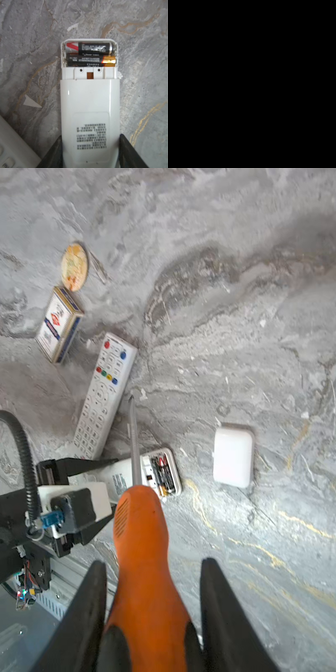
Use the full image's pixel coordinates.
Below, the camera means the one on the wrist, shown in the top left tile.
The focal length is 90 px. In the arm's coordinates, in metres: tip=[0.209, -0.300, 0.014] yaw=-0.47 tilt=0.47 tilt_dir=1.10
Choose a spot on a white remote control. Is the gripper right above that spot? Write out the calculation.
White remote control: pixel (90, 101)
Going straight down, the gripper lands at: (89, 141)
Gap right in the image ≈ 0.000 m
Gap up in the image ≈ 0.039 m
Image right, in the arm's axes = (cos(yaw), sin(yaw)) = (cos(-0.47), sin(-0.47)) = (0.892, -0.453)
Image up, in the arm's axes = (-sin(yaw), cos(yaw)) = (0.453, 0.892)
Move = gap right × image right + gap up × image up = 0.000 × (0.892, -0.453) + 0.039 × (0.453, 0.892) = (0.018, 0.035) m
Goal = tip + move = (0.209, -0.300) + (0.018, 0.035) = (0.227, -0.265) m
Length of the move = √(0.018² + 0.035²) = 0.039 m
Lined up (within 0.02 m)? 0.039 ≥ 0.02, so no
